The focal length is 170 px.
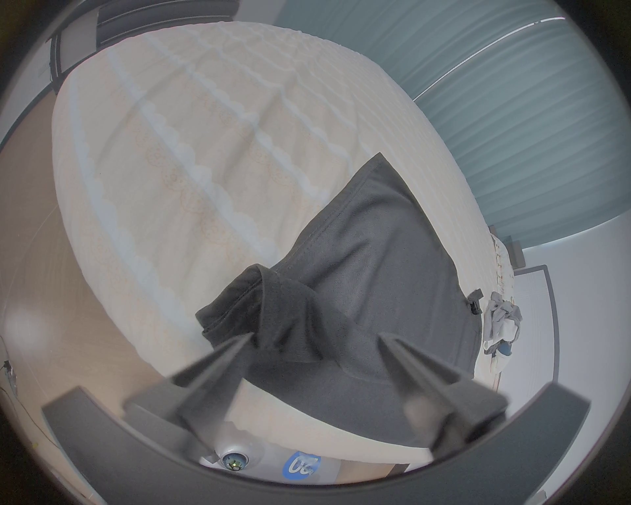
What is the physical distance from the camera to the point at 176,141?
0.333 ft

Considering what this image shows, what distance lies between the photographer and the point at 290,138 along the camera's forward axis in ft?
0.531

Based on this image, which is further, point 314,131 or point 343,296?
point 314,131

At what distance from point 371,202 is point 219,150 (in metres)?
0.167

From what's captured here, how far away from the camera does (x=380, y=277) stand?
0.171 meters

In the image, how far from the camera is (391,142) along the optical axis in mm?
290

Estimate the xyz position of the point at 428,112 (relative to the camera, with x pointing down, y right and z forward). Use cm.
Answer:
(-109.5, 88.8, 93.4)

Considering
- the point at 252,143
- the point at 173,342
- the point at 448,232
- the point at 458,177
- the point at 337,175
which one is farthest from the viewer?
the point at 458,177

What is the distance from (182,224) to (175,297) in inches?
1.93

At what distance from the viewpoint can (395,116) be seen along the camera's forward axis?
1.224ft

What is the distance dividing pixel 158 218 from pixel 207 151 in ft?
0.224

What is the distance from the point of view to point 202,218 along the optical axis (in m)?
0.107

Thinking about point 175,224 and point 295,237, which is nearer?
point 175,224

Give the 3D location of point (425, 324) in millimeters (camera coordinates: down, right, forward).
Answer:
(95, 146, 192)

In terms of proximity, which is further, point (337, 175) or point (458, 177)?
point (458, 177)

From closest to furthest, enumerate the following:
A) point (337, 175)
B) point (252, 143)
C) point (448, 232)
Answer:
point (252, 143) → point (337, 175) → point (448, 232)

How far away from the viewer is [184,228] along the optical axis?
0.325 feet

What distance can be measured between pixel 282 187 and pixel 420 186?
30.2 centimetres

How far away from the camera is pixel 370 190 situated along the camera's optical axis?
0.646 ft

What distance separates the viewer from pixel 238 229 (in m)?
0.120

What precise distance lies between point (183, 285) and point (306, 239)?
9.9 centimetres

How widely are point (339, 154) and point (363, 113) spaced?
18.3 cm

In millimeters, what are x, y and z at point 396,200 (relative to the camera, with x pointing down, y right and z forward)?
(-73, 113, 217)
